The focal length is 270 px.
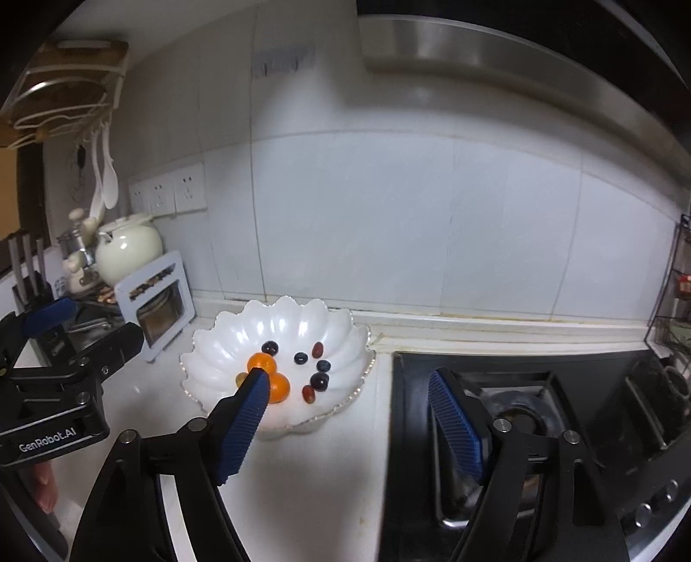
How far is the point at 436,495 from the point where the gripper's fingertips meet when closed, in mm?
214

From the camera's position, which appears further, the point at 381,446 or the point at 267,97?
the point at 267,97

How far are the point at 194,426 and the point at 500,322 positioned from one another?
0.51 metres

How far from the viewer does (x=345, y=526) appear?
0.646 ft

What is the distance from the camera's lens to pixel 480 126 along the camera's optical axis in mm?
312

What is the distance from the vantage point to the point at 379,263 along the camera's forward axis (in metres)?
0.45

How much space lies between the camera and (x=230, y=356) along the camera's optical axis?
1.331ft

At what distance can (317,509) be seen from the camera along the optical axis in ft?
0.70

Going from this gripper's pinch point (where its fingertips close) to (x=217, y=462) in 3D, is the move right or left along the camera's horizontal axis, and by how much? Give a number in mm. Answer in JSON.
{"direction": "left", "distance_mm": 42}

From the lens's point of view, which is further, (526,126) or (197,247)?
(197,247)

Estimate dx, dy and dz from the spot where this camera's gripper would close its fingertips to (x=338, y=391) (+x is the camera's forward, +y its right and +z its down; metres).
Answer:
(0.224, -0.016, 0.093)

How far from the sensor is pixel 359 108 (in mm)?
332

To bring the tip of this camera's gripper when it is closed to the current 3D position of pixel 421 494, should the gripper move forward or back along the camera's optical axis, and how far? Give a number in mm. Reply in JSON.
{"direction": "forward", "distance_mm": 94}

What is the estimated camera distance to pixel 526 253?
0.39 meters

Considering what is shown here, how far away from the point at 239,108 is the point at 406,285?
0.44 metres

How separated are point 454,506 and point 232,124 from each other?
607 mm

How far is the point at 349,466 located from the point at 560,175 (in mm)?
545

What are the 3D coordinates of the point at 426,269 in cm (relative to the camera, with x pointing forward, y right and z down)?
(44.0, 13.1, -4.8)

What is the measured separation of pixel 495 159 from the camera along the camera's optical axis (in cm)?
33.1

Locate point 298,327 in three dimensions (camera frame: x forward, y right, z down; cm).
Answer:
(47.1, -9.1, 5.4)

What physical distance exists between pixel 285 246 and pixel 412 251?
0.22 m

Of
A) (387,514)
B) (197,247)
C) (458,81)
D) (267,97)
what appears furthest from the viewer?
(197,247)

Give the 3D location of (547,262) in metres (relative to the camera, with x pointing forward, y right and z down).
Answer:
(0.388, 0.365, -0.065)

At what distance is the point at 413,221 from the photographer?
40.5 cm

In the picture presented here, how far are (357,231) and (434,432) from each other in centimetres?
32.3

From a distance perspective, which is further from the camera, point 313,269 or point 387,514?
point 313,269

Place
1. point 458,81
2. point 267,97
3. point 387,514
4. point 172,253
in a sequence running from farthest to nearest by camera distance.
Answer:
point 172,253 > point 267,97 > point 458,81 > point 387,514
